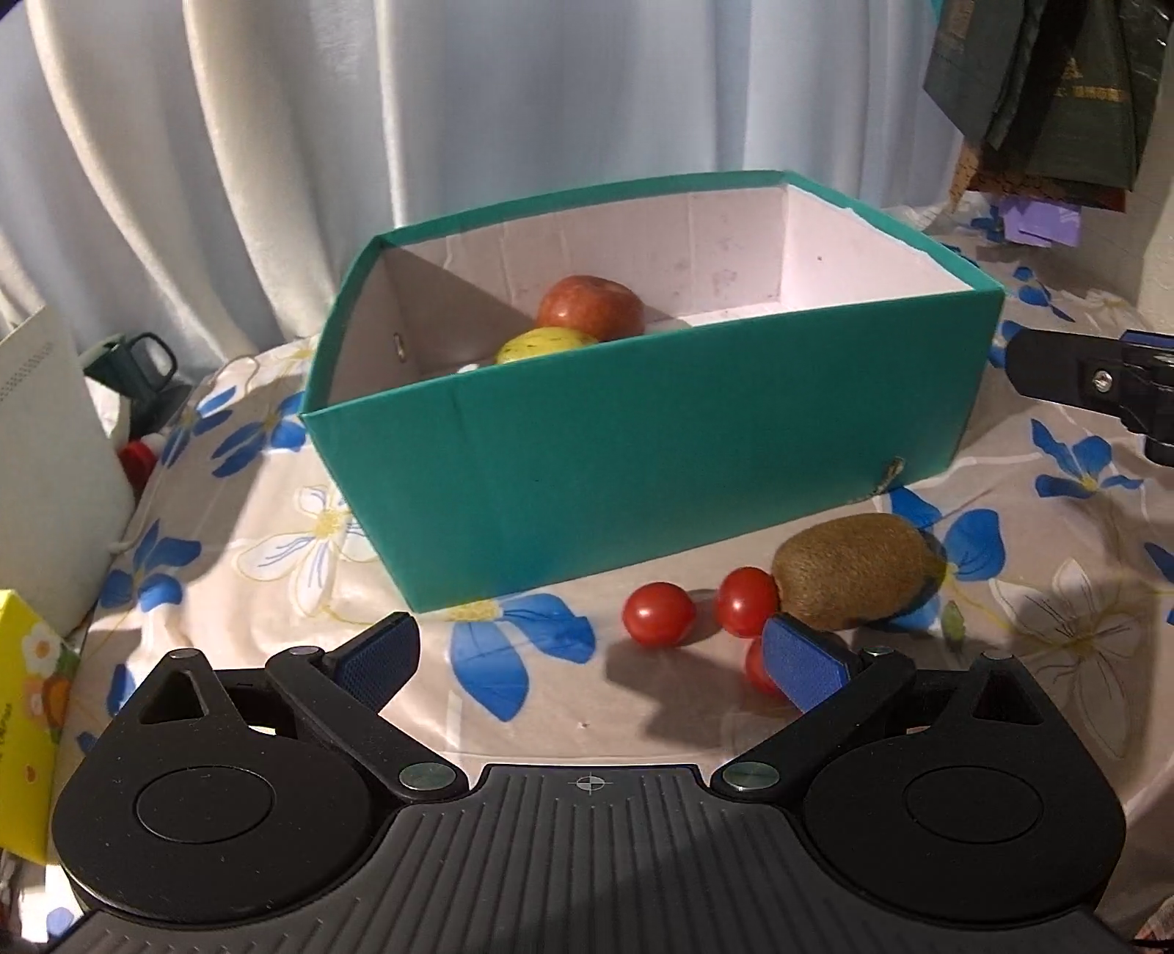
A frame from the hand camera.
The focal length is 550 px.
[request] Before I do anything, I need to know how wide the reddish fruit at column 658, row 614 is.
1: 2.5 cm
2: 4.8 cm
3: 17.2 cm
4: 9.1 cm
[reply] 1
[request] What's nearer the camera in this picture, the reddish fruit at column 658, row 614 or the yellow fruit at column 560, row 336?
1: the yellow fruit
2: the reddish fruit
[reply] 2
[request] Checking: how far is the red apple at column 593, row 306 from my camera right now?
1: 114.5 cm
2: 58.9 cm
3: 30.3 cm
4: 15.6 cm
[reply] 3
